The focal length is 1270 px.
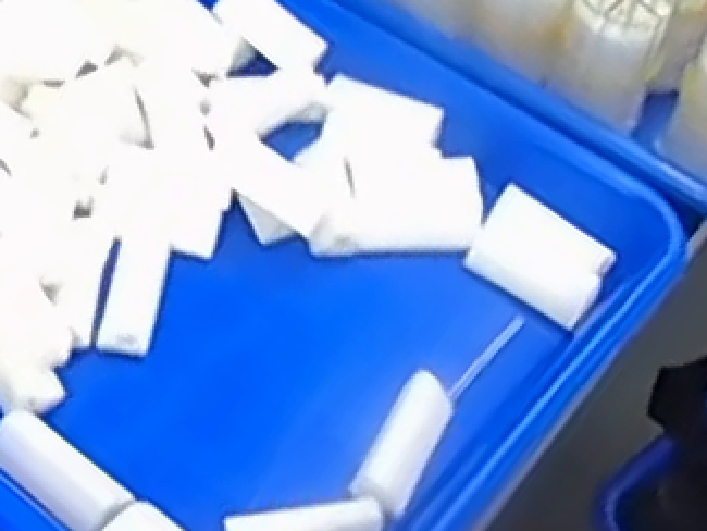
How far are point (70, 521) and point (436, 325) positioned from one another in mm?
149

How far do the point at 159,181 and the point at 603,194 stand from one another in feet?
0.532

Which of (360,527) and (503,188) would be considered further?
(503,188)

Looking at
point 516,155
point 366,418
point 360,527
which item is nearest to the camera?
point 360,527

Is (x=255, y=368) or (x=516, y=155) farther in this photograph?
(x=516, y=155)

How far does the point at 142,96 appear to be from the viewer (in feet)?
1.589

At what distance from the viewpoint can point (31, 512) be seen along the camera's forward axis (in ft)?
1.187

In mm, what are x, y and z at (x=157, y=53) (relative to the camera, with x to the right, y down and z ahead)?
(-77, -83, 497)

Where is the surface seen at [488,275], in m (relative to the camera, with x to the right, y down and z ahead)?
(0.048, 0.004, 0.460)

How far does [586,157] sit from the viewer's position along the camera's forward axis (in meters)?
0.478

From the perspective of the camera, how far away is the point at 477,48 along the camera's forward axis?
51.5 cm

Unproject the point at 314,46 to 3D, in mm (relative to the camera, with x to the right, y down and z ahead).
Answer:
(-16, -88, 511)

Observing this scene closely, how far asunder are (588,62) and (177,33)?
0.161 meters

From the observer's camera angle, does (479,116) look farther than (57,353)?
Yes

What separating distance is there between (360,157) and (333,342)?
78mm

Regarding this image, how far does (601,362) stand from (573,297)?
0.085 feet

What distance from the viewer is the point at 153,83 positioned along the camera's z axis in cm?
48.8

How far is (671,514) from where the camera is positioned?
726mm

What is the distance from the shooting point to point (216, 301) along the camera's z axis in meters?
0.447

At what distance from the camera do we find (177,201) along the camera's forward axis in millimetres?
458

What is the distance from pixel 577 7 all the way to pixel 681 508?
0.357m

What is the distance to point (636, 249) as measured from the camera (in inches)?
18.32

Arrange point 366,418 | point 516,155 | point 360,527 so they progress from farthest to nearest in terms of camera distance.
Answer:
1. point 516,155
2. point 366,418
3. point 360,527
